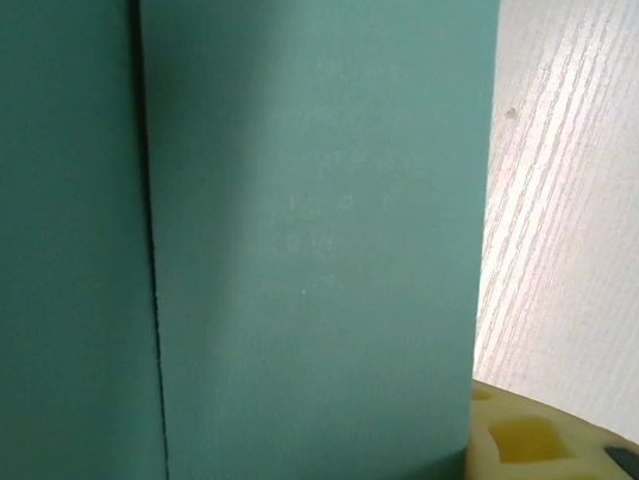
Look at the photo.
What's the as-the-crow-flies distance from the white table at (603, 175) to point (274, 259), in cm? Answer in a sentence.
A string stretched from the white table at (603, 175) to point (274, 259) would measure 14.7 cm.

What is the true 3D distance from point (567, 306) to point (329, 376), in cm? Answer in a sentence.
distance from point (567, 306) to point (329, 376) is roughly 13.9 cm

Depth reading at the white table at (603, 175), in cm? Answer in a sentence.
The white table at (603, 175) appears at a camera distance of 15.9 cm.

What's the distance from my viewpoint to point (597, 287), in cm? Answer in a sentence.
Measured from the camera, point (597, 287) is 16.8 cm away.

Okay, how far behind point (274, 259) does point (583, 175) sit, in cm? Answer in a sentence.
Measured from the camera, point (583, 175) sits behind point (274, 259) by 10.2 cm.

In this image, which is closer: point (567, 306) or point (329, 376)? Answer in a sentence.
Of the two, point (567, 306) and point (329, 376), the one nearest the camera is point (329, 376).

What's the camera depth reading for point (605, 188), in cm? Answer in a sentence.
Along the camera's viewing axis, point (605, 188) is 16.0 cm out.

